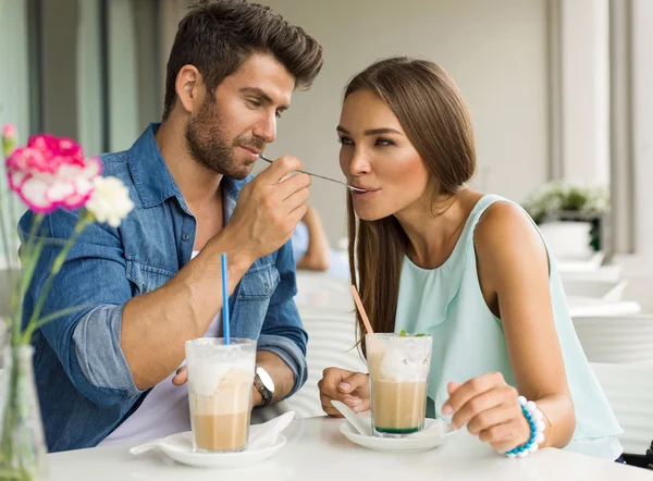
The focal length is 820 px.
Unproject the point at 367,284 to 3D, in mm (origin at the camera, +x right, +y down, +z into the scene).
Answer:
(96, 104, 1946)

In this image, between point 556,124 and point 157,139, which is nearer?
point 157,139

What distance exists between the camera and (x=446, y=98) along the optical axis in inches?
69.0

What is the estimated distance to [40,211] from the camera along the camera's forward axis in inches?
27.3

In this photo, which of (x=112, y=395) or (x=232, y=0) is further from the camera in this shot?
(x=232, y=0)

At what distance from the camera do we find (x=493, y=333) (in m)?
1.64

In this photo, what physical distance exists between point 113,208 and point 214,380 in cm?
45

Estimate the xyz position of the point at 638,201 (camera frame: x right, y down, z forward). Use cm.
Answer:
(170, -21, 448)

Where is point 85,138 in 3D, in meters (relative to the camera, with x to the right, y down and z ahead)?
(-1.63, -0.69, 5.58)

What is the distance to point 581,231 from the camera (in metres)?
6.13

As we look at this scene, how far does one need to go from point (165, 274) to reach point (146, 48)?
238 inches

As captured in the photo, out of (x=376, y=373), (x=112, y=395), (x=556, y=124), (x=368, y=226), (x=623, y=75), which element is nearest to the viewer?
(x=376, y=373)

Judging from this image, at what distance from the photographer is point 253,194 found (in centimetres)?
158

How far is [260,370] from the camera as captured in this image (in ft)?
5.87

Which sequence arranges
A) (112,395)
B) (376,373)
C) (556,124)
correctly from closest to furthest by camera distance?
(376,373) → (112,395) → (556,124)

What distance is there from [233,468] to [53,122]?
4.35m

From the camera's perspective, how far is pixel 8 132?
708 millimetres

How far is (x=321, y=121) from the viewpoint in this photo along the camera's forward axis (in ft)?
31.5

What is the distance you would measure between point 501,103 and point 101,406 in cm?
835

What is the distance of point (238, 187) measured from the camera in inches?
82.7

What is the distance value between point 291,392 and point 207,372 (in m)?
0.83

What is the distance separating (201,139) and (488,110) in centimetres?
790

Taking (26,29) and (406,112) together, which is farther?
(26,29)
